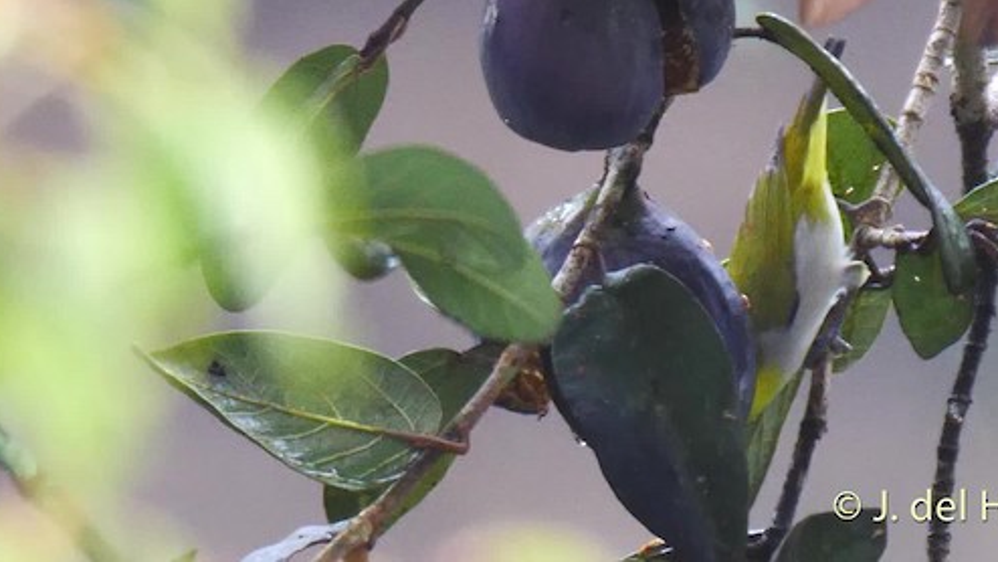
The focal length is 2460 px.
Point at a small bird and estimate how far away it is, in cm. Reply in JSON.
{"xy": [792, 249], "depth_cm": 64.8}
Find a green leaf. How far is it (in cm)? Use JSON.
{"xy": [308, 401], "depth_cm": 58.0}
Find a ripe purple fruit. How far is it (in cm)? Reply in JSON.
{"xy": [605, 15], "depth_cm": 56.7}
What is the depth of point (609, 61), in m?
0.565
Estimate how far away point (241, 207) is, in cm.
54.2
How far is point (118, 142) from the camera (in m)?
0.550
